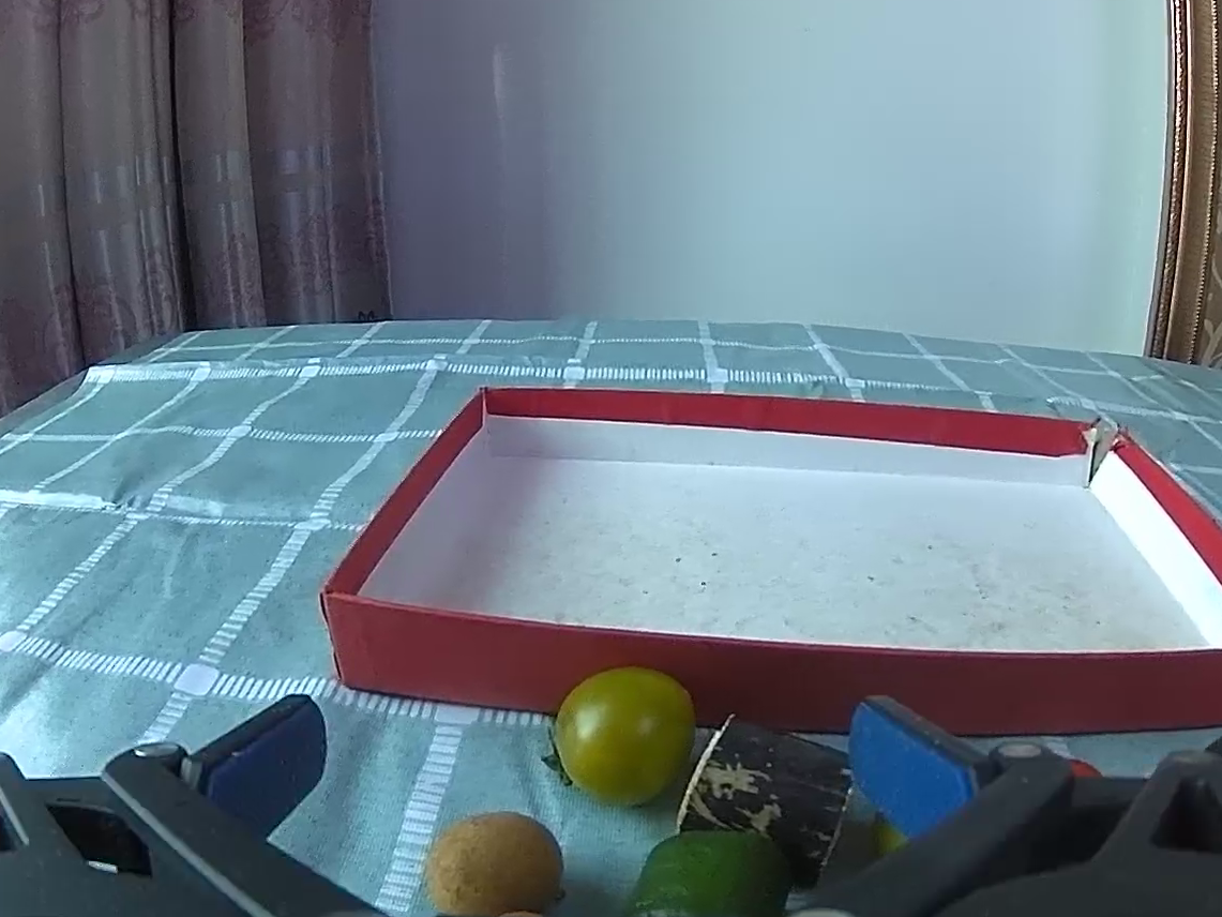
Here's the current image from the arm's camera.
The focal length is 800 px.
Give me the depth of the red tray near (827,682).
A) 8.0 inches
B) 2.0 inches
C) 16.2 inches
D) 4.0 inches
A)
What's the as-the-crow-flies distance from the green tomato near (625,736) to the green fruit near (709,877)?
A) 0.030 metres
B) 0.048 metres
B)
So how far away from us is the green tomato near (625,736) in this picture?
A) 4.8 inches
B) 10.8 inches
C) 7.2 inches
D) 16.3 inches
C)
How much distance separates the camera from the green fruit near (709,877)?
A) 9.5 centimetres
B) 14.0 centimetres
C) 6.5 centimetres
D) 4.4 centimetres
B)
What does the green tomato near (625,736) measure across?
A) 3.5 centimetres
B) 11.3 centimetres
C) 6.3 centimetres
A)
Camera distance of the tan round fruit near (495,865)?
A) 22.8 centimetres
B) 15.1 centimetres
B)
